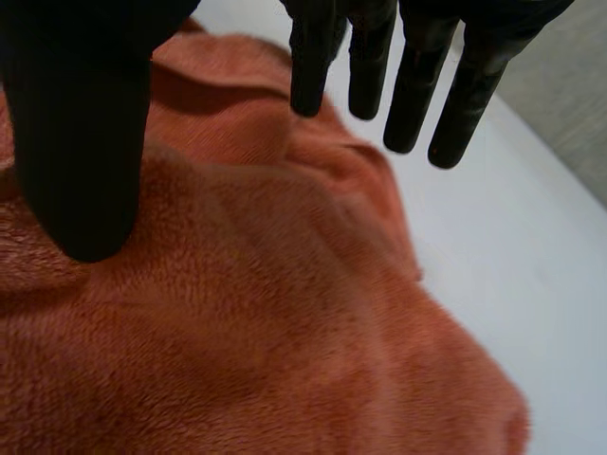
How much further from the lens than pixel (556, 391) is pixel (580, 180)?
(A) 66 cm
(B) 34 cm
(B)
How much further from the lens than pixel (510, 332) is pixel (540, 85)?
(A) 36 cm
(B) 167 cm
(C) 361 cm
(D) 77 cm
(A)
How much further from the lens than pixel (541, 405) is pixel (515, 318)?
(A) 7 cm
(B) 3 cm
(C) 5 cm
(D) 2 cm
(C)
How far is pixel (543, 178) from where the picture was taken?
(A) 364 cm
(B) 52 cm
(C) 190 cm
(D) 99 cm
(B)
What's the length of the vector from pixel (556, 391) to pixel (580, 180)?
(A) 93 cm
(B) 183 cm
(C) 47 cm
(C)
